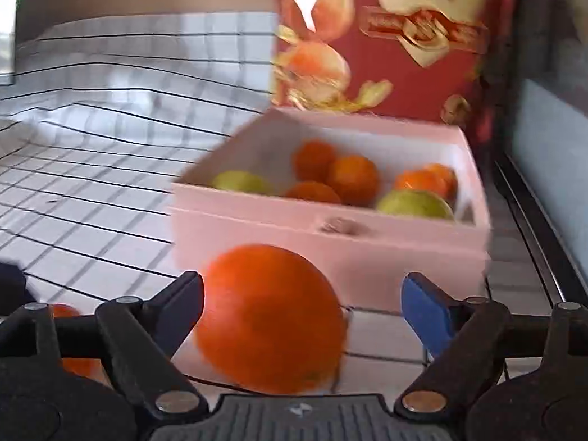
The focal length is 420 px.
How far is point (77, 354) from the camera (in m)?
0.07
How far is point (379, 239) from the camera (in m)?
0.23
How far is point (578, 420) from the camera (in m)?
0.04
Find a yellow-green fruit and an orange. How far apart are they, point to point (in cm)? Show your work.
Yellow-green fruit: pixel (410, 203), depth ~ 26.3 cm
Orange: pixel (354, 180), depth ~ 35.1 cm
Difference across the image ~ 3.0 cm
Depth difference = 35.1 - 26.3 = 8.8 cm
Total distance = sqrt(difference across the image**2 + depth difference**2) = sqrt(3.0**2 + 8.8**2) = 9.3 cm
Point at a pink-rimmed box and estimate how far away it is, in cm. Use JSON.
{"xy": [367, 263], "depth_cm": 23.4}
